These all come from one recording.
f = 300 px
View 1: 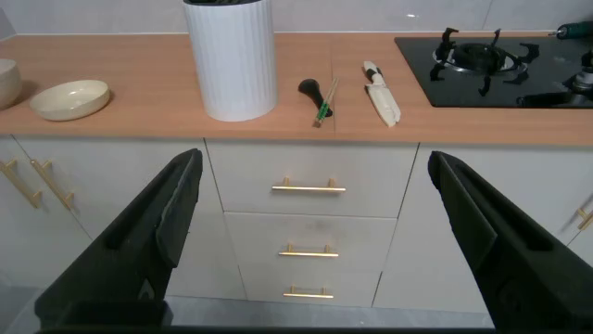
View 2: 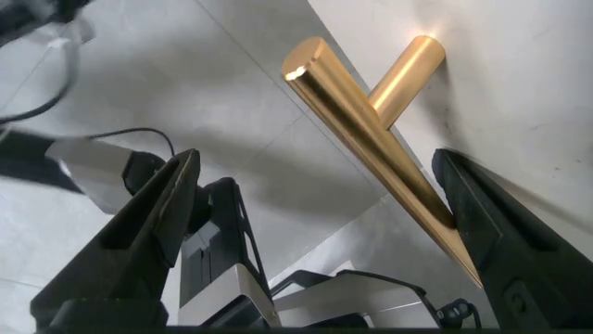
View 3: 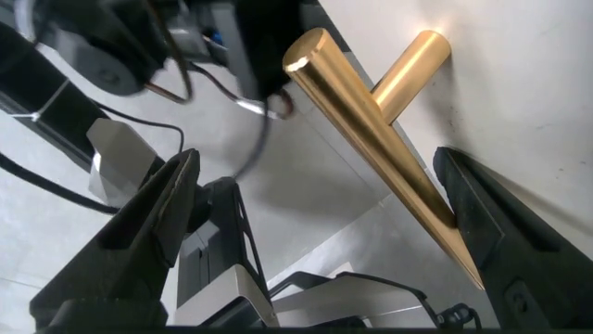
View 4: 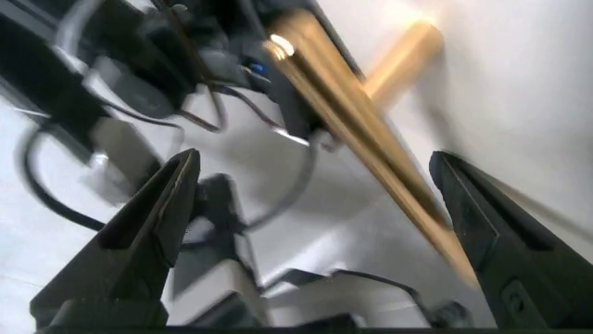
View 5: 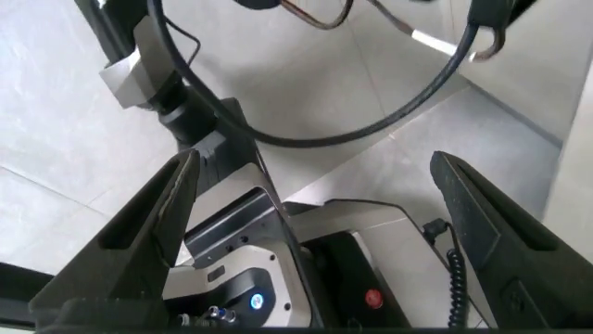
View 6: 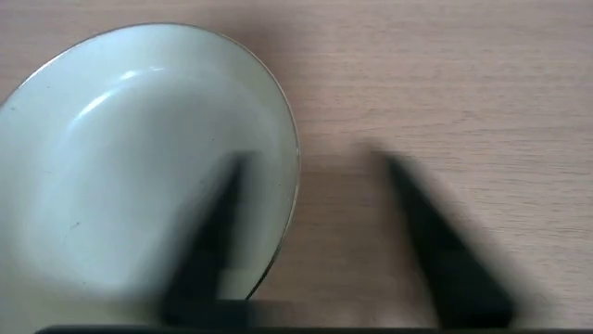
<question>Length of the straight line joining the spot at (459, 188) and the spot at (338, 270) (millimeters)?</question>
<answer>72 millimetres</answer>
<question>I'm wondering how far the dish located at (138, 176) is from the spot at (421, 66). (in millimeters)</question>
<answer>170 millimetres</answer>
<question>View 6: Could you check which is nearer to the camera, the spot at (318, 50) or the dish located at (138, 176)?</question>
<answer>The dish located at (138, 176)</answer>
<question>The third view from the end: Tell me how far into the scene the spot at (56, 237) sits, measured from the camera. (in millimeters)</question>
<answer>718 millimetres</answer>
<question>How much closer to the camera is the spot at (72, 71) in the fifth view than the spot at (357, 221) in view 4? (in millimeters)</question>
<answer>371 millimetres</answer>
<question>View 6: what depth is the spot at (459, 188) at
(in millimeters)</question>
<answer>149 millimetres</answer>
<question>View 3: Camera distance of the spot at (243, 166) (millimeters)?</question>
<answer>729 millimetres</answer>
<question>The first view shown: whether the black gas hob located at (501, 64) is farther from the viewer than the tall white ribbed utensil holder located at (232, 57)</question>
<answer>Yep</answer>
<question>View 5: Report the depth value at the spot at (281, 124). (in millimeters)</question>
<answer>818 millimetres</answer>
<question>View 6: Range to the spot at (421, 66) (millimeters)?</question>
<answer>181 millimetres</answer>
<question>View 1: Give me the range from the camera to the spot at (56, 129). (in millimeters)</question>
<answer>530 millimetres</answer>
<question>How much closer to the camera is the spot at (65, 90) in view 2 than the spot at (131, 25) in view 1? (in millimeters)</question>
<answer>447 millimetres</answer>
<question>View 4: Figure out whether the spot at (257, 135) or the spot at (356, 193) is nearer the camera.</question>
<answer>The spot at (257, 135)</answer>
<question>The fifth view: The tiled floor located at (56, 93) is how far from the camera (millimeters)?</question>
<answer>589 millimetres</answer>
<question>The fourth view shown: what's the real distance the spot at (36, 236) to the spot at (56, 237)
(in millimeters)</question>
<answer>37 millimetres</answer>
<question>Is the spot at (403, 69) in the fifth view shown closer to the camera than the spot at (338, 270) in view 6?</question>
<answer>Nope</answer>
